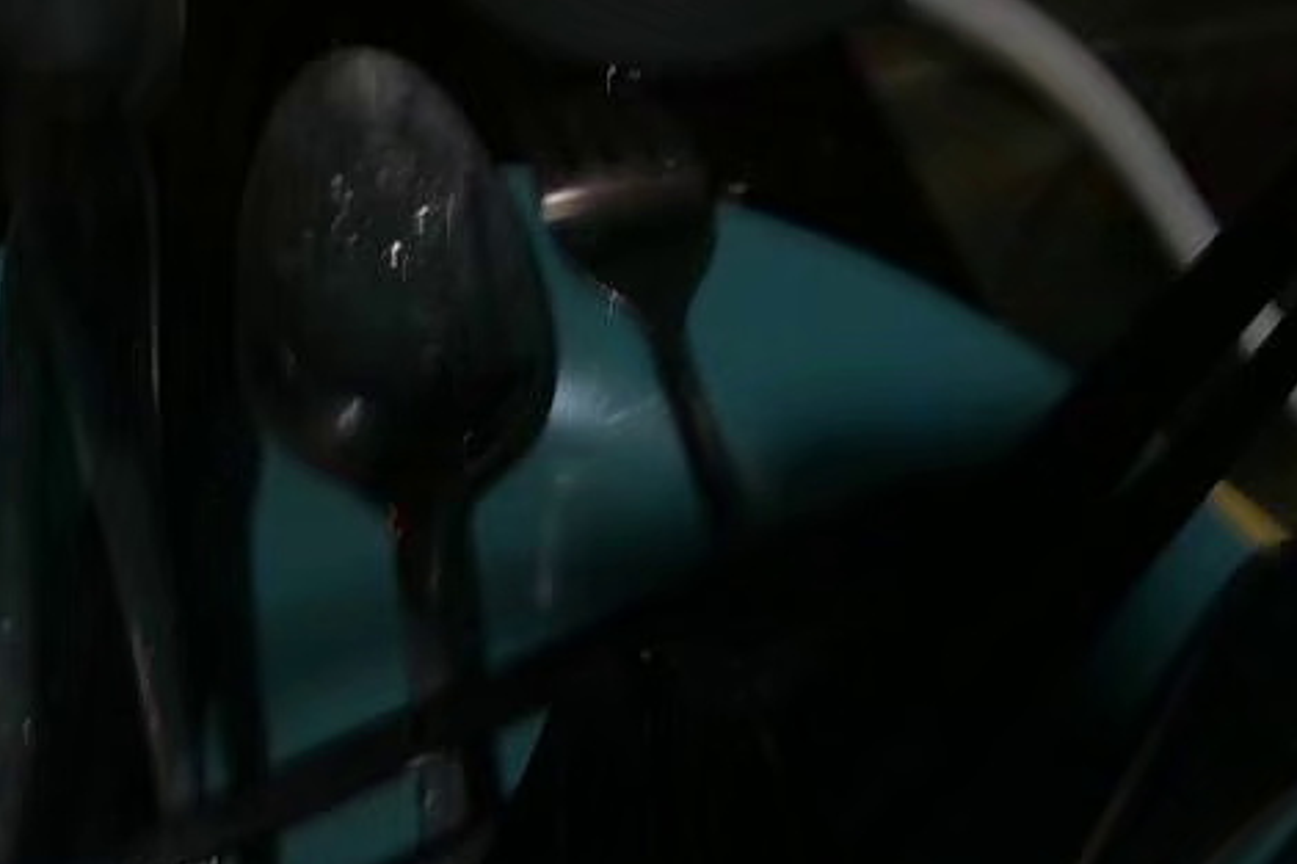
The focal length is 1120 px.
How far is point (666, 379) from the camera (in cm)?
14.9
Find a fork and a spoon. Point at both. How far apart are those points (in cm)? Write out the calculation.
Fork: at (636, 213), depth ≈ 15.0 cm
Spoon: at (393, 299), depth ≈ 13.8 cm
Offset across the image ≈ 3.4 cm
Depth offset = 15.0 - 13.8 = 1.2 cm
Distance = sqrt(offset across the image^2 + depth offset^2) = sqrt(3.4^2 + 1.2^2) = 3.6 cm
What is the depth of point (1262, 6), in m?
0.25
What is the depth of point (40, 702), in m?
0.10
